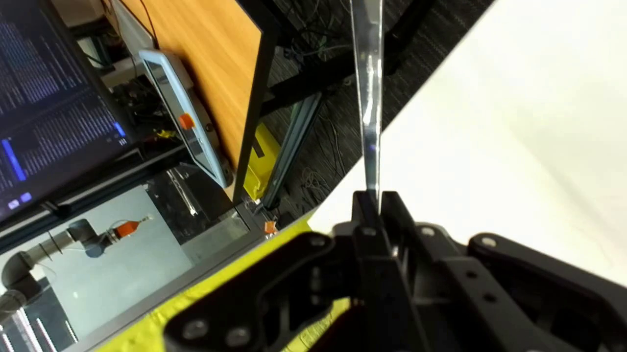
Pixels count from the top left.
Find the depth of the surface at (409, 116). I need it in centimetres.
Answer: 23.4 cm.
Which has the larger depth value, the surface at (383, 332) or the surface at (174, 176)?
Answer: The surface at (174, 176).
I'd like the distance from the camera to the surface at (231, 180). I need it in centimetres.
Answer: 77.4 cm.
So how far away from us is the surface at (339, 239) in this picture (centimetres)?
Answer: 13.0 cm.
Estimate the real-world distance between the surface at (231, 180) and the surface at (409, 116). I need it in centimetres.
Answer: 59.3 cm.
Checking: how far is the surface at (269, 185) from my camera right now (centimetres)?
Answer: 209.8 cm.
